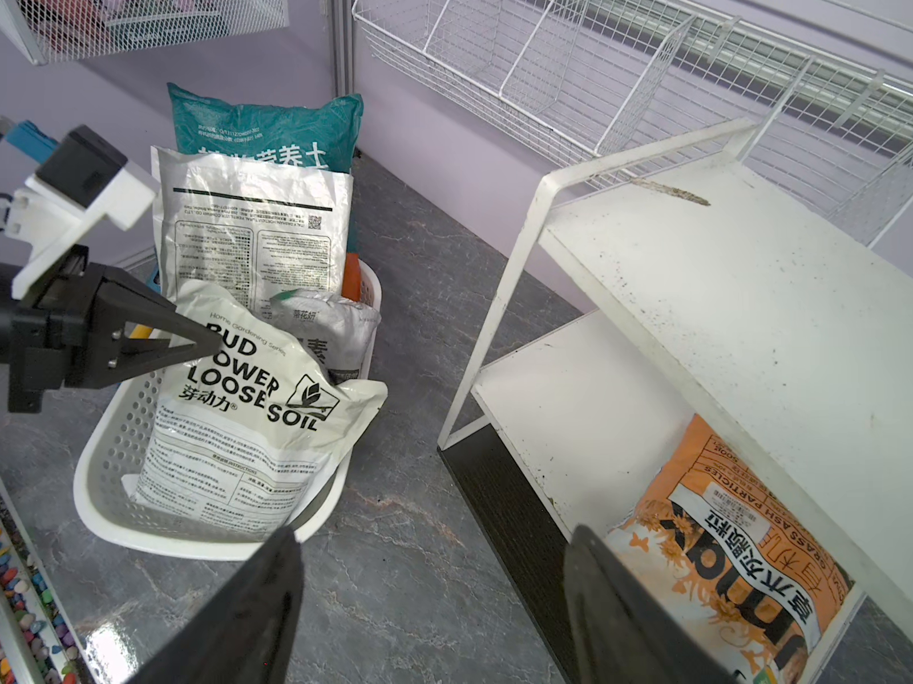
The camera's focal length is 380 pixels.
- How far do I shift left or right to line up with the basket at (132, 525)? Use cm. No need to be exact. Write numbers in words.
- left: twenty-seven centimetres
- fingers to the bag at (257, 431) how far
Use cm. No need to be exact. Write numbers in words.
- twenty-six centimetres
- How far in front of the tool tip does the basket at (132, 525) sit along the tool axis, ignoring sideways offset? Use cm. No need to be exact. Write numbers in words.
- seventeen centimetres
